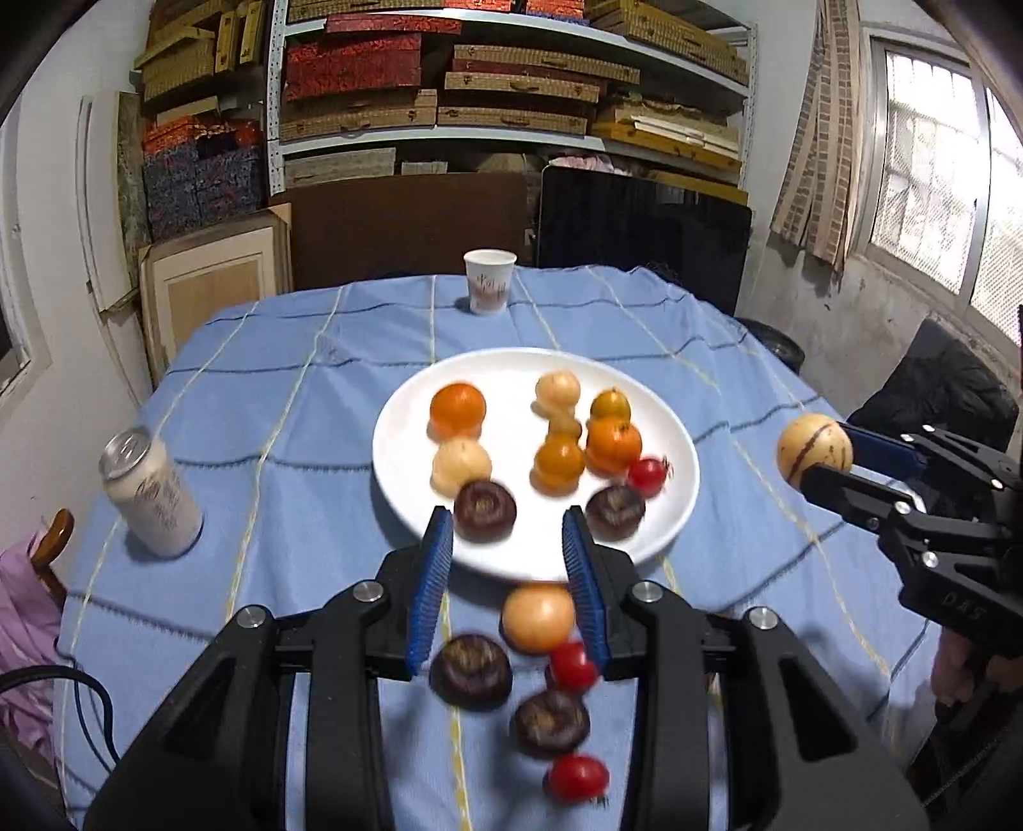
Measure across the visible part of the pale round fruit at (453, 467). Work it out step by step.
Actual size ≈ 4.4 cm
Endpoints: (431, 480), (484, 450)
Size in the image = √((484 − 431)² + (480 − 450)²) = 61 px
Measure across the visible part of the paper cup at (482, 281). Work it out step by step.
Actual size ≈ 5.8 cm
Endpoints: (467, 281), (509, 281)
Size in the image = 509 − 467 = 42 px
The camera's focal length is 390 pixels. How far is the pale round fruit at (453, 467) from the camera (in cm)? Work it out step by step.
Distance from the camera = focal length × actual size ÷ size in the image = 390 × 4.4 ÷ 61 = 28.1 cm
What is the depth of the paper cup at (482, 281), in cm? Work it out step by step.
Distance from the camera = focal length × actual size ÷ size in the image = 390 × 5.8 ÷ 42 = 53.9 cm
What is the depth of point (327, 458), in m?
0.313
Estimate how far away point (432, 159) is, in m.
1.146
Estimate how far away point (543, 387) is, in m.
0.349
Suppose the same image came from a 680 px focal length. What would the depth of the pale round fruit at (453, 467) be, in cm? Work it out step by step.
Distance from the camera = focal length × actual size ÷ size in the image = 680 × 4.4 ÷ 61 = 49.0 cm
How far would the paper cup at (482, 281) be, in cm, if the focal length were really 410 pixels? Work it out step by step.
Distance from the camera = focal length × actual size ÷ size in the image = 410 × 5.8 ÷ 42 = 56.6 cm
